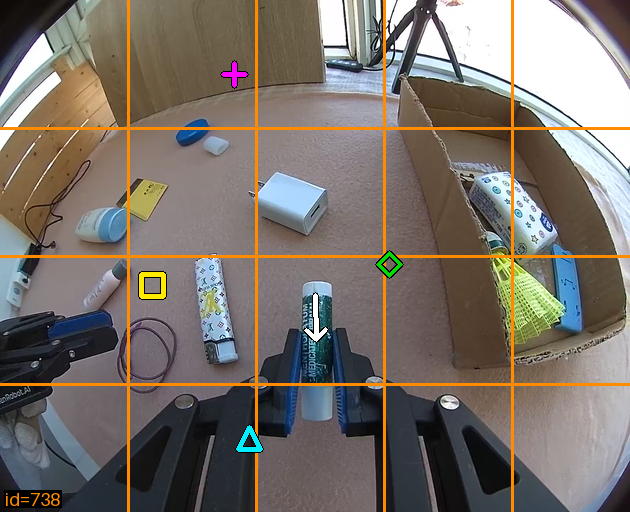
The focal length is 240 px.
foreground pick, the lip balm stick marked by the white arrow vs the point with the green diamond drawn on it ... lip balm stick marked by the white arrow
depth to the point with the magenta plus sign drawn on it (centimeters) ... 28.8
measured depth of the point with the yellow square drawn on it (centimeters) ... 18.1
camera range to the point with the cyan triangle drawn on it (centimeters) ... 5.3
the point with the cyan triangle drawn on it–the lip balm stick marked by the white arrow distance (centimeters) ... 6.1
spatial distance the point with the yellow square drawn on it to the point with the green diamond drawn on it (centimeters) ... 19.6
